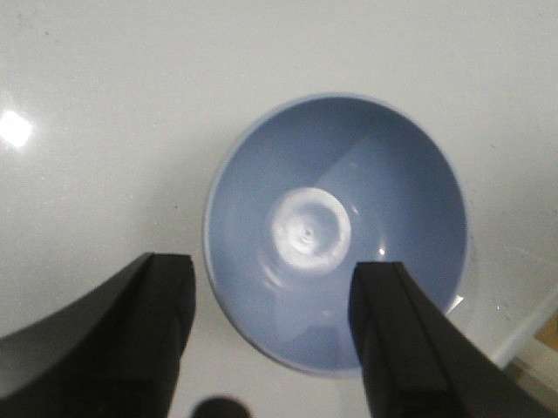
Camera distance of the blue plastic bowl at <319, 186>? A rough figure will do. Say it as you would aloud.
Twenty-six centimetres.

